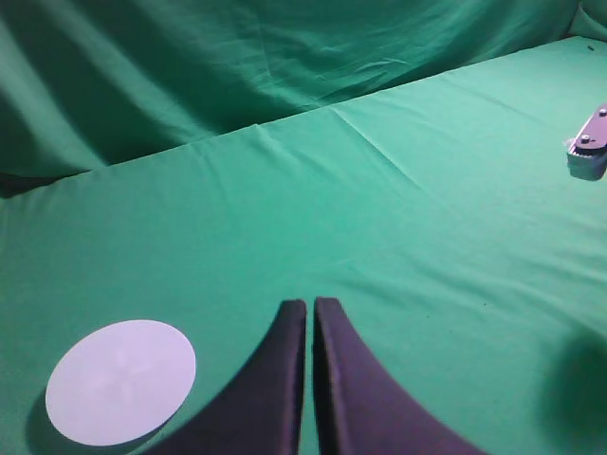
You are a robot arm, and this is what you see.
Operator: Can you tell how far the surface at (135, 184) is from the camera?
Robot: 662 millimeters
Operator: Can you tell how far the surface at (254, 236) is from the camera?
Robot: 535 millimeters
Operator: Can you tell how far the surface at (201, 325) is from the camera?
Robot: 436 millimeters
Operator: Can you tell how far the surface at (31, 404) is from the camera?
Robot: 389 millimeters
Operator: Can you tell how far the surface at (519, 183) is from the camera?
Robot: 558 millimeters
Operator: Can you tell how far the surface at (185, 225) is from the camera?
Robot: 569 millimeters
